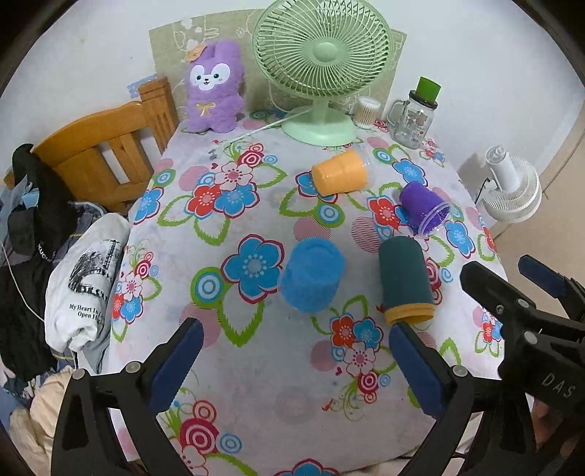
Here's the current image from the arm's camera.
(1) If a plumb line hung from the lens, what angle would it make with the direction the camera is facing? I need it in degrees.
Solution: approx. 32 deg
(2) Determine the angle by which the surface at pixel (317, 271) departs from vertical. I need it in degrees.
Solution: approx. 87 deg
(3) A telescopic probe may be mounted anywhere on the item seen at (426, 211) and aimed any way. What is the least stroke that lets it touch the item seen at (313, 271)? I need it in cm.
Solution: approx. 16.6 centimetres
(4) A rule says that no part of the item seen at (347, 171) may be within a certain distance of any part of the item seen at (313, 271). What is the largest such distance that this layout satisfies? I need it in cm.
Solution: approx. 12.9 centimetres
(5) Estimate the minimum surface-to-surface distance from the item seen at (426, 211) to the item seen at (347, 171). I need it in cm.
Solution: approx. 6.5 centimetres
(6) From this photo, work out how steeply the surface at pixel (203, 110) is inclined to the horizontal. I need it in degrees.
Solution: approx. 80 deg
